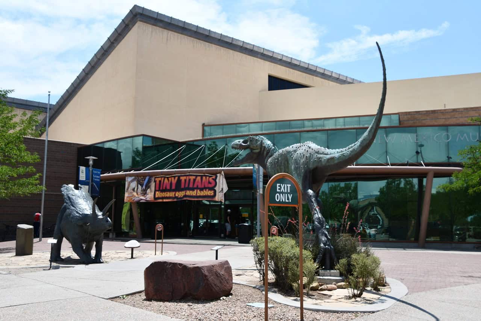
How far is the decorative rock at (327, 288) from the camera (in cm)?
791.4
